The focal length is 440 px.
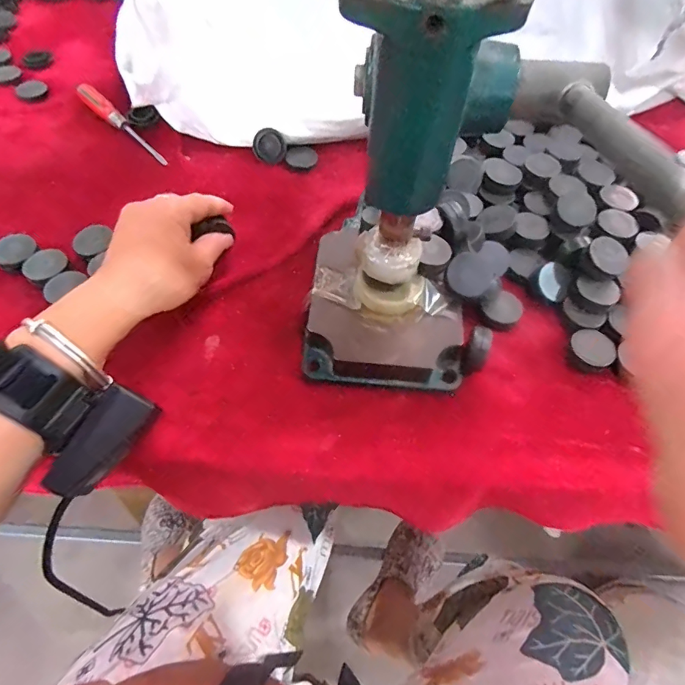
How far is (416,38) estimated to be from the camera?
17.5 centimetres

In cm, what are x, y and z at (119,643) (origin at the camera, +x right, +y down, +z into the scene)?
(-18.4, 24.8, 36.0)

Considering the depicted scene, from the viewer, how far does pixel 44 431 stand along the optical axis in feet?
0.832

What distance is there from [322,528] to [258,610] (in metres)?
0.105

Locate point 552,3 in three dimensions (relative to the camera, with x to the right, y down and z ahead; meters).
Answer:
(0.249, -0.401, 0.517)

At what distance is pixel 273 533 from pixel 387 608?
367mm

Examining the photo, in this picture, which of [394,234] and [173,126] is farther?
[173,126]

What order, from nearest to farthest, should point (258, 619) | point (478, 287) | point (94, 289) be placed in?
point (94, 289) → point (478, 287) → point (258, 619)

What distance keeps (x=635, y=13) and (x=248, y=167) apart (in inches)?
18.62

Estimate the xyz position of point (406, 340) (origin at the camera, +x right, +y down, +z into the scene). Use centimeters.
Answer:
(4.5, -0.1, 30.9)

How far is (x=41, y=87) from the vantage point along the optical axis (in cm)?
50.8

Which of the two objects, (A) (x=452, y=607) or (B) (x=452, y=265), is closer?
(B) (x=452, y=265)

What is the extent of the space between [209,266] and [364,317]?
0.395 ft

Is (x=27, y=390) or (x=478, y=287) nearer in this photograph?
(x=27, y=390)

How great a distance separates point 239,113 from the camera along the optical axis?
0.516 meters

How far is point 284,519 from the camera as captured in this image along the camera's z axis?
1.468ft

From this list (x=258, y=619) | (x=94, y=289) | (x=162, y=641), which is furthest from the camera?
(x=258, y=619)

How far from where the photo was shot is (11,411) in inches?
9.37

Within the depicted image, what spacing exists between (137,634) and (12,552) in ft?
2.669

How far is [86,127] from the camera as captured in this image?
0.477 metres

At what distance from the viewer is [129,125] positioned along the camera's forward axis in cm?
46.4

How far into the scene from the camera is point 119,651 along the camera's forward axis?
0.354m

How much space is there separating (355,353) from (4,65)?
0.583m
